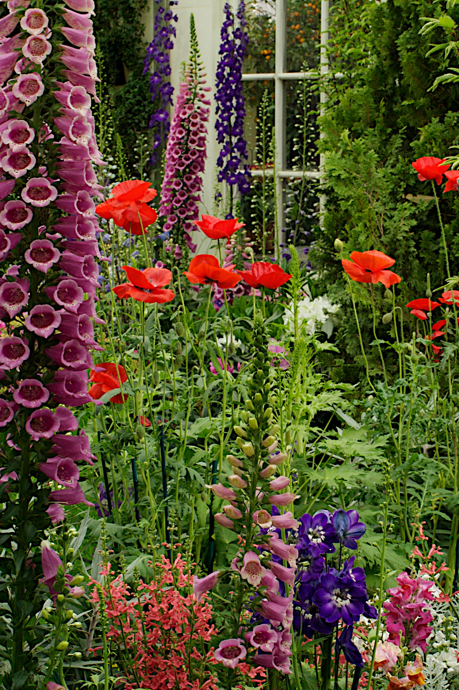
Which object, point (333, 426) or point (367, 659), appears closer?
point (367, 659)

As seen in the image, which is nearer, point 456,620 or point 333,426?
point 456,620

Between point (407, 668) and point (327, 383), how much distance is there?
1155 millimetres

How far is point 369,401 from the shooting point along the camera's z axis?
8.77ft

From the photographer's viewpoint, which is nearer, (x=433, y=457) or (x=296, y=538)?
(x=296, y=538)

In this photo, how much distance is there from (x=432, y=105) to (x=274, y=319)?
4.00ft

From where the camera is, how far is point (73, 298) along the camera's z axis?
121 centimetres

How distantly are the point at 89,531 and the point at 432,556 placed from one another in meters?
0.93

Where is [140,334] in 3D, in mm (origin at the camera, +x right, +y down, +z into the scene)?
(-247, -30, 2392)

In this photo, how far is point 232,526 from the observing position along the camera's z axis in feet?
4.32

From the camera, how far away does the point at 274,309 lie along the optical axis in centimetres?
424

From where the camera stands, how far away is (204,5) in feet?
22.4

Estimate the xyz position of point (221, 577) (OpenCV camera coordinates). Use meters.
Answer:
(-0.02, 0.57, 2.08)

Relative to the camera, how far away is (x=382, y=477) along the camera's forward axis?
241 cm

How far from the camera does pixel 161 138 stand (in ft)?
22.6

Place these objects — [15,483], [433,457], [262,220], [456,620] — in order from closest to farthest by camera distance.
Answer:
[15,483]
[456,620]
[433,457]
[262,220]

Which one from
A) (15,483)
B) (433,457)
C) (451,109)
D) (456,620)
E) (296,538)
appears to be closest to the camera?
(15,483)

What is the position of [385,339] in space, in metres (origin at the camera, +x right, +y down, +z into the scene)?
(0.70, -0.02, 3.77)

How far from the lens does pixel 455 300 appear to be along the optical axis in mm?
2312

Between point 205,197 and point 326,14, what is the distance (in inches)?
69.6

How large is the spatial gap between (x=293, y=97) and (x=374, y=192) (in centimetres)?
302

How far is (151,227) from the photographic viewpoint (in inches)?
158

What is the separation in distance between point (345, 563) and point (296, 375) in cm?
64
